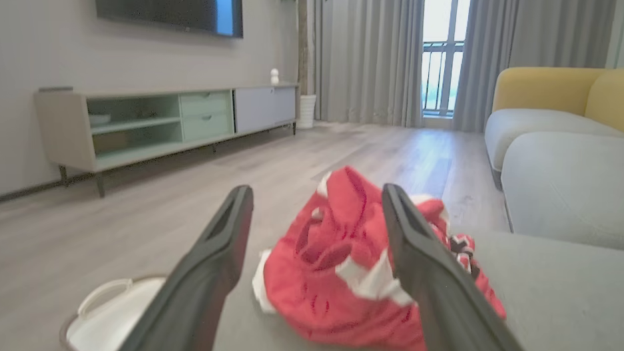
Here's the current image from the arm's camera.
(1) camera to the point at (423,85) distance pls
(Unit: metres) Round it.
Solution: 3.71 m
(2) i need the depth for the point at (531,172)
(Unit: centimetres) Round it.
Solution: 100 cm
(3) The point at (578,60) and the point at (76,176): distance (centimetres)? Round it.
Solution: 414 cm
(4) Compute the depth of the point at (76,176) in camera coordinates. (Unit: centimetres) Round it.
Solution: 179 cm
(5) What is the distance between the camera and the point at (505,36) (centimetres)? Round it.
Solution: 316 cm
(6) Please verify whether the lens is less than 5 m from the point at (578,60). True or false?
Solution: true
